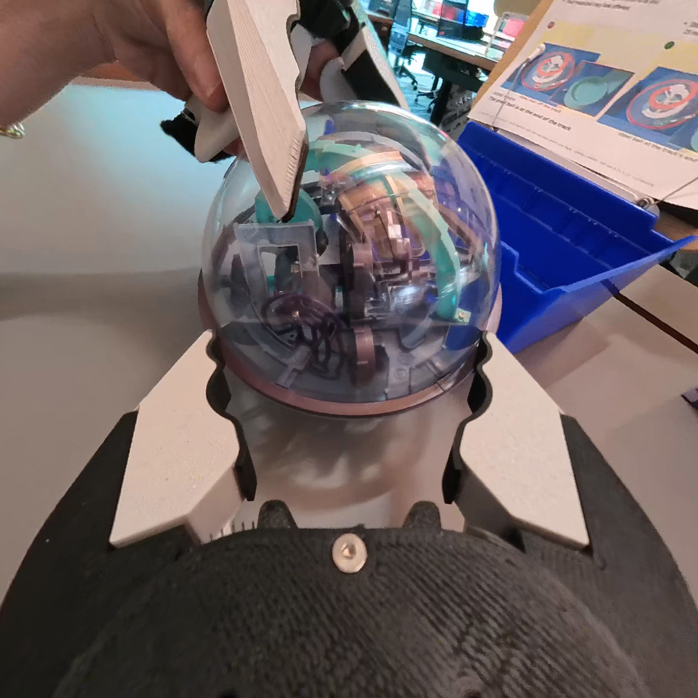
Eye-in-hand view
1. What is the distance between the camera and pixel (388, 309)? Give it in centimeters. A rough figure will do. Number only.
11
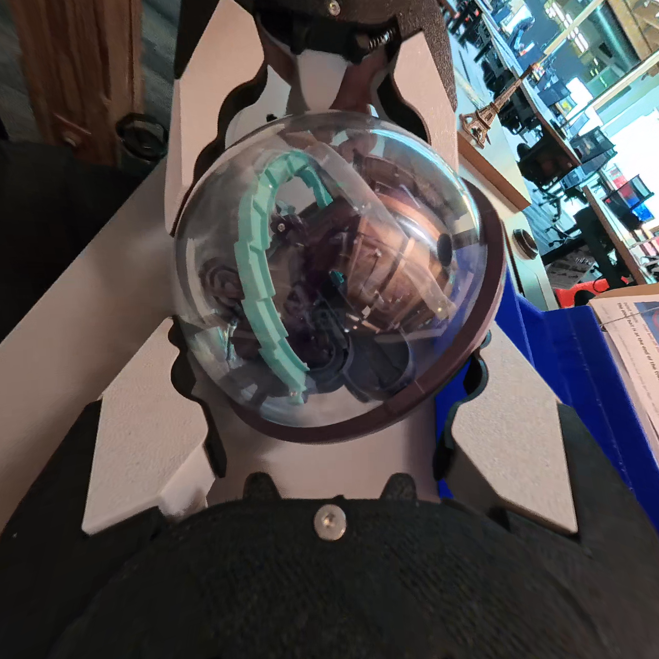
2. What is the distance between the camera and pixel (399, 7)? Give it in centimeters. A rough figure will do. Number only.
13
